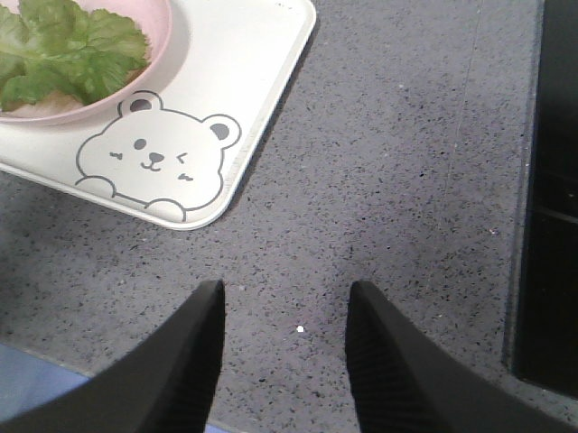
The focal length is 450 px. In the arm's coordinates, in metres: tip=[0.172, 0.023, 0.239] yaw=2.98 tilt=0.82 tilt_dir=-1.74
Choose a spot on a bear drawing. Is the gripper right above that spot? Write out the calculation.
Bear drawing: at (157, 155)
Going straight down, the gripper lands at: (278, 371)
Gap right in the image ≈ -0.097 m
Gap up in the image ≈ 0.156 m
Image right, in the arm's axes = (cos(yaw), sin(yaw)) = (cos(2.98), sin(2.98)) = (-0.987, 0.161)
Image up, in the arm's axes = (-sin(yaw), cos(yaw)) = (-0.161, -0.987)
Move = gap right × image right + gap up × image up = -0.097 × (-0.987, 0.161) + 0.156 × (-0.161, -0.987) = (0.071, -0.170) m
Target = tip + move = (0.172, 0.023) + (0.071, -0.170) = (0.243, -0.147) m
Length of the move = √(0.071² + (-0.170)²) = 0.184 m
Lined up (within 0.02 m)? 0.184 ≥ 0.02, so no
